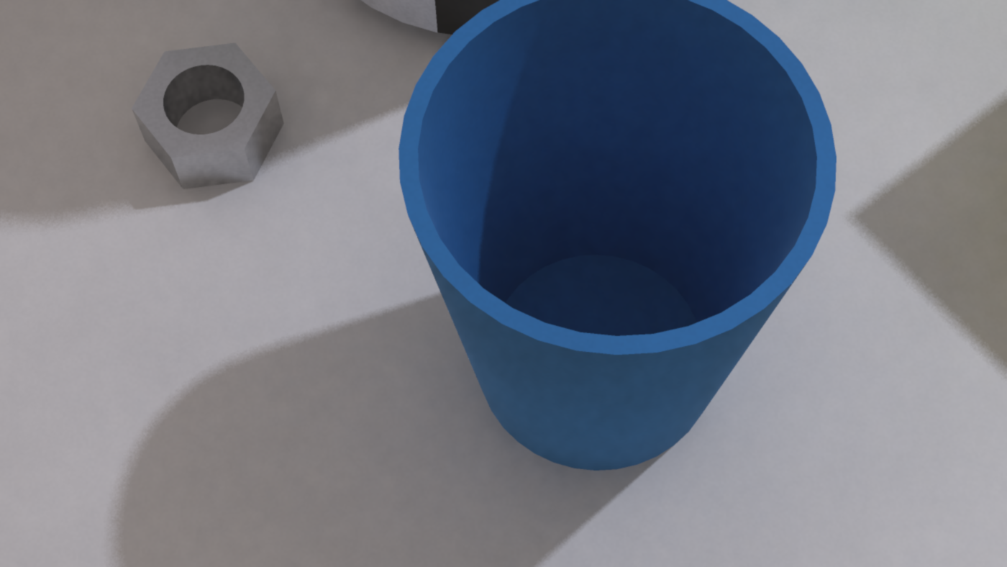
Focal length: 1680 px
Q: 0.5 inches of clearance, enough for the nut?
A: No
